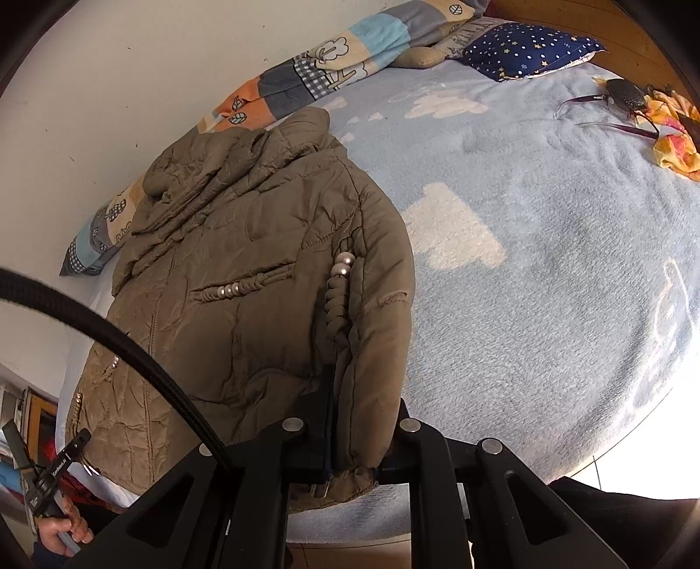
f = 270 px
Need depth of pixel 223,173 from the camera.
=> The depth is 12.3 in.
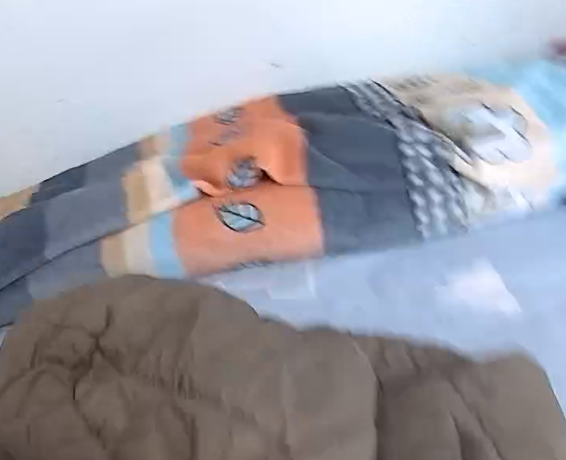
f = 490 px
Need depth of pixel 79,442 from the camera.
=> The depth is 8.2 in.
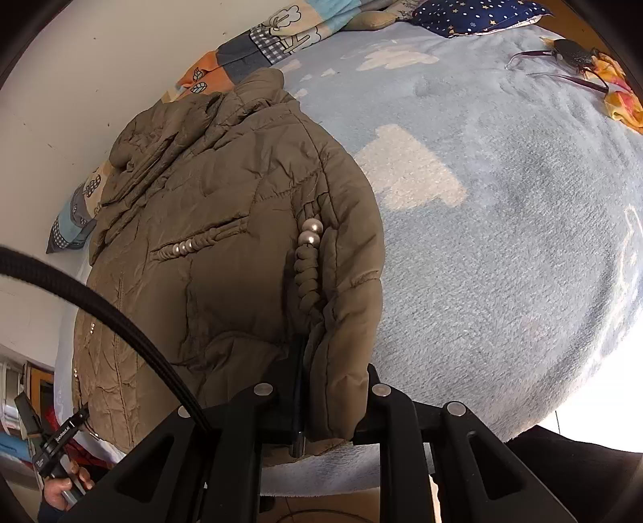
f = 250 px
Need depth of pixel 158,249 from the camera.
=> The depth is 7.9 in.
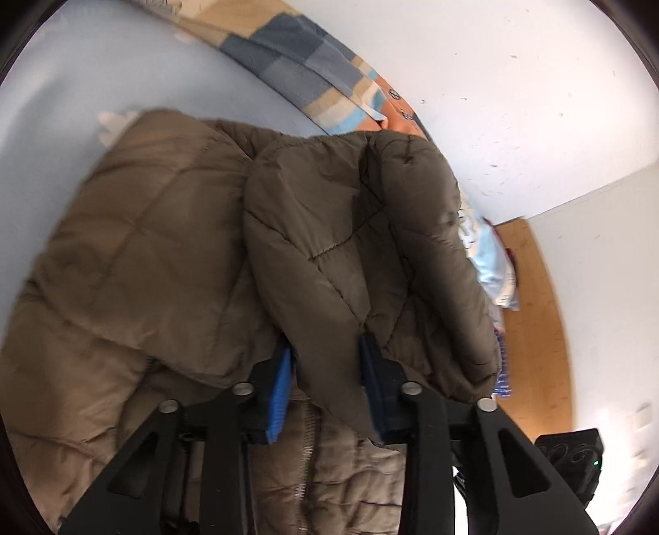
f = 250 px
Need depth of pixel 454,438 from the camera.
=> The depth is 2.5 in.
